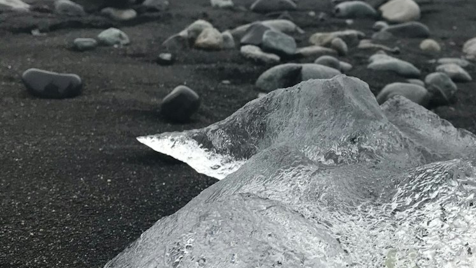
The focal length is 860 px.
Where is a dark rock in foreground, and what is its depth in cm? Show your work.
Location: (52, 83)
Endpoints: (22, 79), (81, 89)
Size in pixels = sqrt((81 - 22)**2 + (89 - 79)**2) = 60 px
True size ~ 13.4 cm
Distance from the camera = focal length * true size / size in pixels = 860 * 13.4 / 60 = 192.1 cm
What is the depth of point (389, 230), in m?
1.372
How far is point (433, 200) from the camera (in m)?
1.381
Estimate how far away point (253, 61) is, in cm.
222.0
